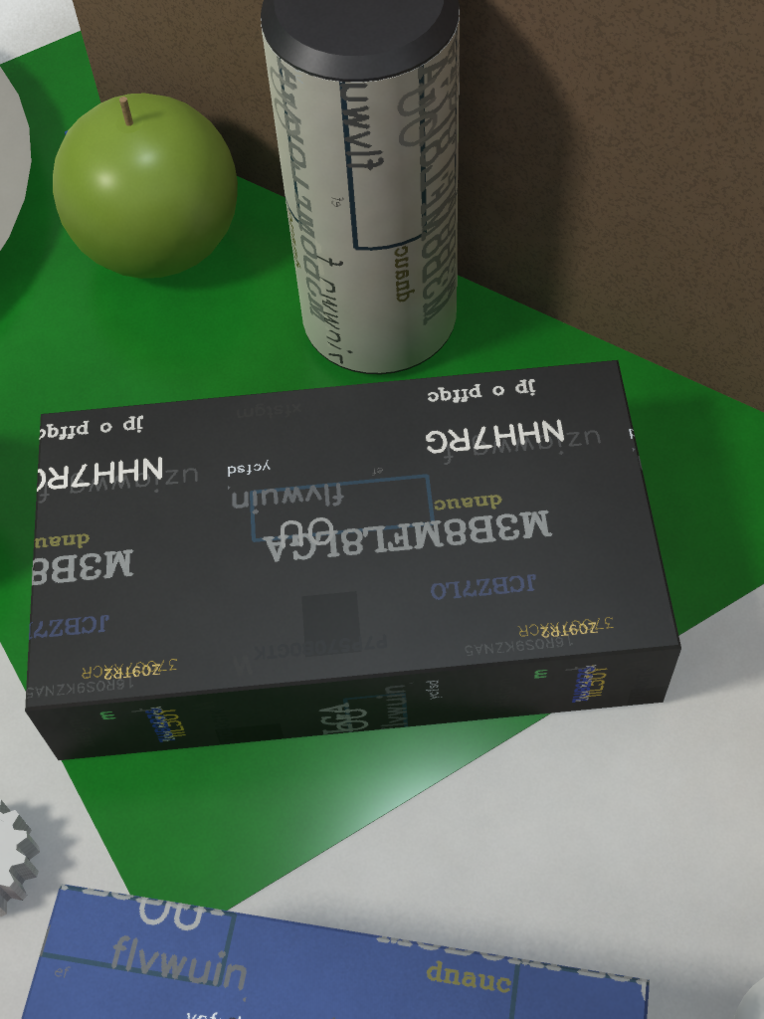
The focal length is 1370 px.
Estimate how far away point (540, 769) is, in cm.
39.0
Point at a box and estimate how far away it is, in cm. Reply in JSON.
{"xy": [343, 562], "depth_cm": 38.3}
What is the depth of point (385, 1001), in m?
0.298
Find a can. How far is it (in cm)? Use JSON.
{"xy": [369, 171], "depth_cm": 37.9}
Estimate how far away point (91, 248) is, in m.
0.461
